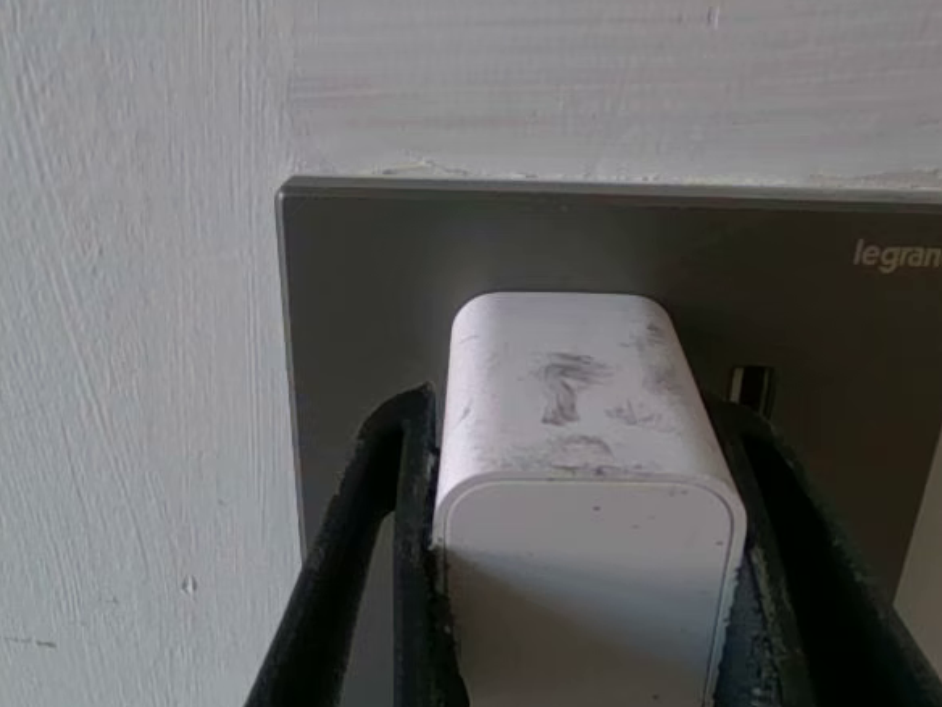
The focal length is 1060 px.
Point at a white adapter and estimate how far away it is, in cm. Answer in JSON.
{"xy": [586, 523], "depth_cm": 9.6}
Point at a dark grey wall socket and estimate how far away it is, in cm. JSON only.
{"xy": [831, 304], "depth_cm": 13.4}
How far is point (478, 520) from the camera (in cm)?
9.6
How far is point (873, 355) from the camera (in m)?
0.14
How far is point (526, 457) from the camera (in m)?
0.10
